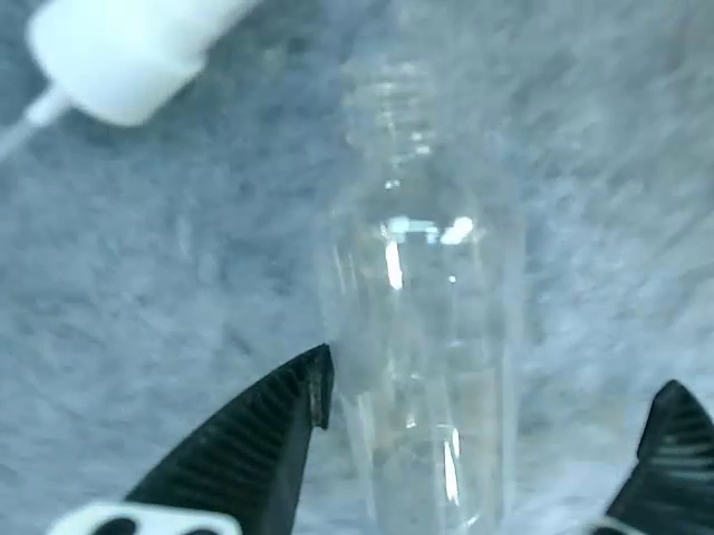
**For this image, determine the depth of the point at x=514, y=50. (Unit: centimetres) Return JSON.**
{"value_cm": 10.1}

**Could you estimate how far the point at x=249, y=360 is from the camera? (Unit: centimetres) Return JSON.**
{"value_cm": 13.9}

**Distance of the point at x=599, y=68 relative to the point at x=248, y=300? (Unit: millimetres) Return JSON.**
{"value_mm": 96}

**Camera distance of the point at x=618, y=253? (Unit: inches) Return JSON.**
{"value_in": 4.9}

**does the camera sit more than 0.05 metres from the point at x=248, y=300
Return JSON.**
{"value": true}

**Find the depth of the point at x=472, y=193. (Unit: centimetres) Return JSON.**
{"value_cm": 11.6}

